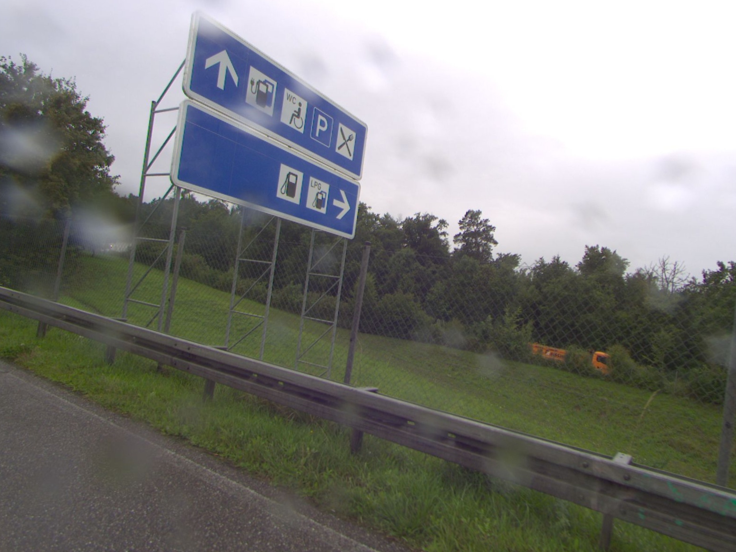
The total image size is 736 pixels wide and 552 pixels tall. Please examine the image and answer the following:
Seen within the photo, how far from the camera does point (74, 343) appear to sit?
24.6ft

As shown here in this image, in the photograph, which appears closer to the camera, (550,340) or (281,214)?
(281,214)

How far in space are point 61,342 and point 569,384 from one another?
36.4 meters

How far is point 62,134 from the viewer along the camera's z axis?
862 inches

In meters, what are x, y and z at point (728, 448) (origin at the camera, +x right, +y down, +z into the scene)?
(22.92, 10.56, 27.58)

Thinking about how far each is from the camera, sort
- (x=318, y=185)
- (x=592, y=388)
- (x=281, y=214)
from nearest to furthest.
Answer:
(x=281, y=214), (x=318, y=185), (x=592, y=388)

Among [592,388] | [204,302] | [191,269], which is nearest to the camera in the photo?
[592,388]

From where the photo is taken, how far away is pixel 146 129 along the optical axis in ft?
23.7

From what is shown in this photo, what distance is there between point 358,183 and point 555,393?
31.0 metres

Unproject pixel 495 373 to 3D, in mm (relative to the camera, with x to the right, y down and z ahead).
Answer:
(11019, 8106, 38938)

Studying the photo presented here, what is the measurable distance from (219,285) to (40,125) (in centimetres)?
4793

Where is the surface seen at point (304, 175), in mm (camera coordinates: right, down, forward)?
(-1219, -1866, 9210)

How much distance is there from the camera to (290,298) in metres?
59.5

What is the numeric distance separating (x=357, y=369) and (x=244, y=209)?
28.1 metres

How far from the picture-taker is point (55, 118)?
21984 millimetres

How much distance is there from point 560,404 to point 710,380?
1068 centimetres

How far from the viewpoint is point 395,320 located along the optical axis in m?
48.3

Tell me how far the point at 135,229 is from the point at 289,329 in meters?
40.2

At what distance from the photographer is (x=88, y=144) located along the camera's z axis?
81.6ft

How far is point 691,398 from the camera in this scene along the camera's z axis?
3261cm

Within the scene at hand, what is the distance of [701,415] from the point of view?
30.6 metres

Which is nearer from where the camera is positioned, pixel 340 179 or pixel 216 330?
pixel 340 179

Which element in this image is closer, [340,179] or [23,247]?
[340,179]
